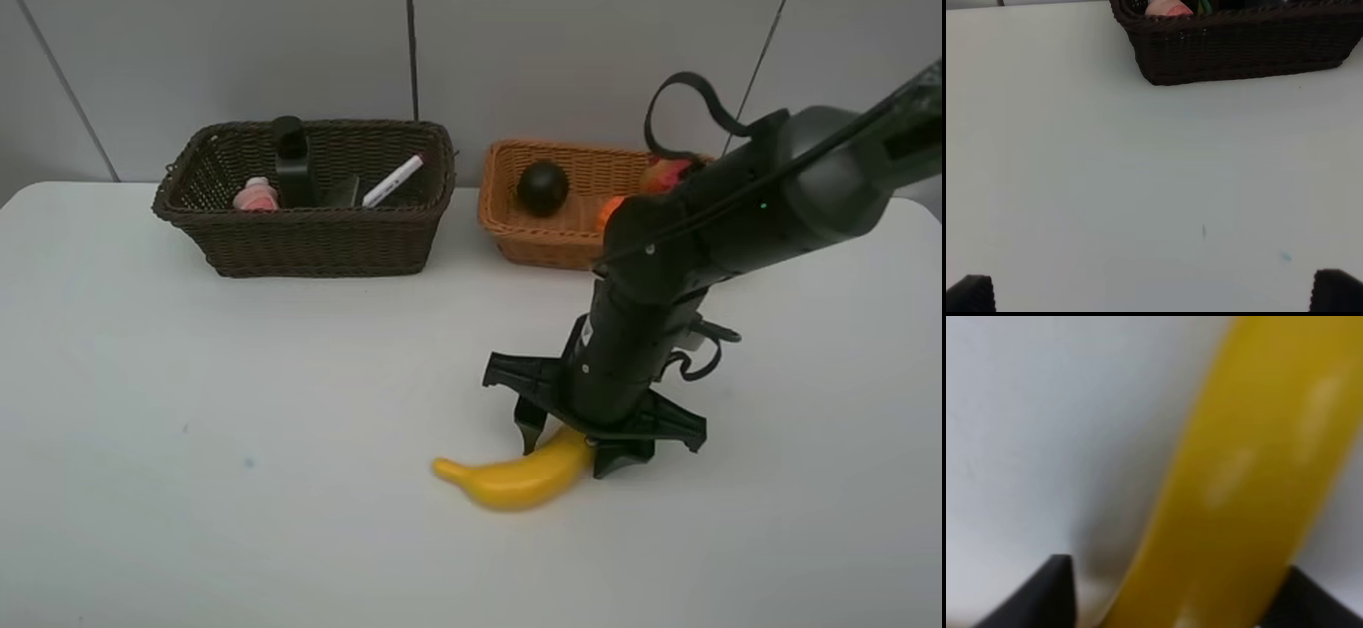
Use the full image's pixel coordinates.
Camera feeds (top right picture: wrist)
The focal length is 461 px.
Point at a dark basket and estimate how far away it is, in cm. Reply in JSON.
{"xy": [1241, 42], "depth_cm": 46.0}
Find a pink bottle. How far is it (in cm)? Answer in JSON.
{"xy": [1168, 5], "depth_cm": 48.7}
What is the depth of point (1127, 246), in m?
0.397
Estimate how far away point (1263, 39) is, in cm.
46.0
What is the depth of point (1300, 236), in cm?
40.2
